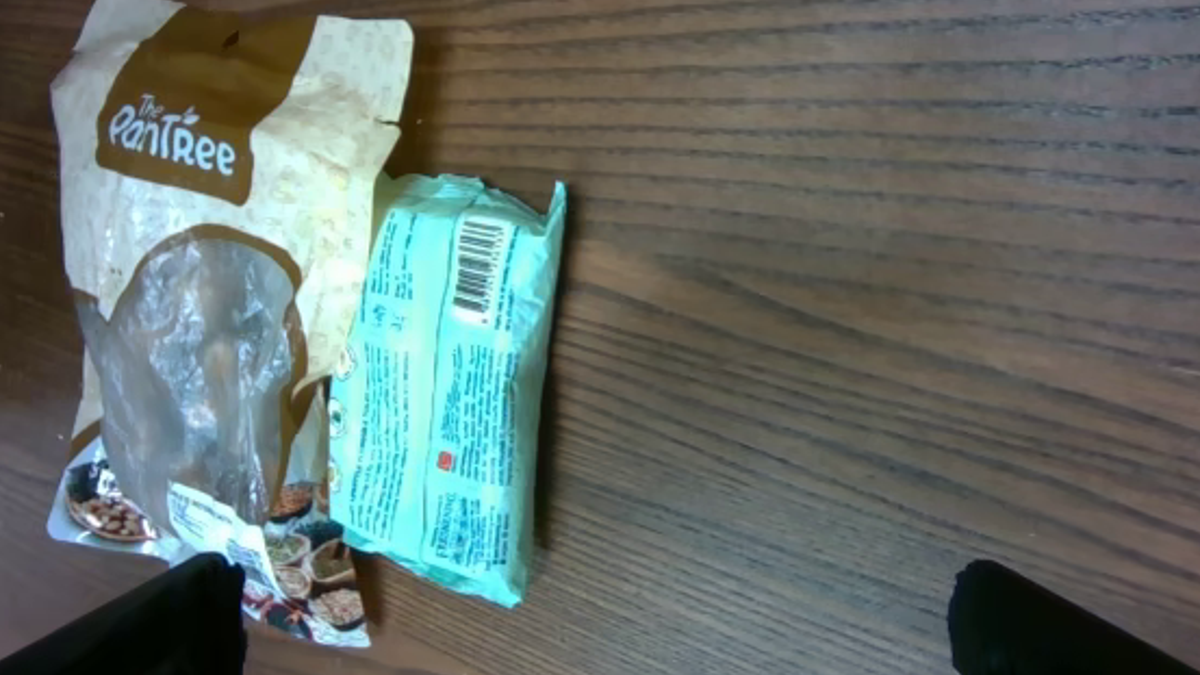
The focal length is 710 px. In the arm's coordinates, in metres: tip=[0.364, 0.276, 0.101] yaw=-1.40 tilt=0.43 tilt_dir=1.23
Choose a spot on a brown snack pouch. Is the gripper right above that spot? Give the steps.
Brown snack pouch: pixel (226, 113)
Spot straight below the gripper: (760, 385)
Offset right in the picture ≈ -0.159 m
Offset up in the picture ≈ 0.073 m
Picture right, in the arm's axes = (cos(yaw), sin(yaw)) = (cos(-1.40), sin(-1.40)) = (0.170, -0.985)
Picture up, in the arm's axes = (-sin(yaw), cos(yaw)) = (0.985, 0.170)
Move = offset right · picture right + offset up · picture up = -0.159 · (0.170, -0.985) + 0.073 · (0.985, 0.170) = (0.045, 0.169) m
Goal = tip + move = (0.364, 0.276) + (0.045, 0.169) = (0.409, 0.445) m
Length of the move = √(0.045² + 0.169²) = 0.175 m
Lined up (within 0.02 m)? 0.175 ≥ 0.02, so no
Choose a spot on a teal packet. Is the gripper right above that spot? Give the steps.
Teal packet: pixel (443, 361)
Spot straight below the gripper: (760, 385)
Offset right in the picture ≈ -0.088 m
Offset up in the picture ≈ 0.003 m
Picture right, in the arm's axes = (cos(yaw), sin(yaw)) = (cos(-1.40), sin(-1.40)) = (0.170, -0.985)
Picture up, in the arm's axes = (-sin(yaw), cos(yaw)) = (0.985, 0.170)
Move = offset right · picture right + offset up · picture up = -0.088 · (0.170, -0.985) + 0.003 · (0.985, 0.170) = (-0.012, 0.087) m
Goal = tip + move = (0.364, 0.276) + (-0.012, 0.087) = (0.352, 0.363) m
Length of the move = √((-0.012)² + 0.087²) = 0.088 m
Lined up (within 0.02 m)? 0.088 ≥ 0.02, so no
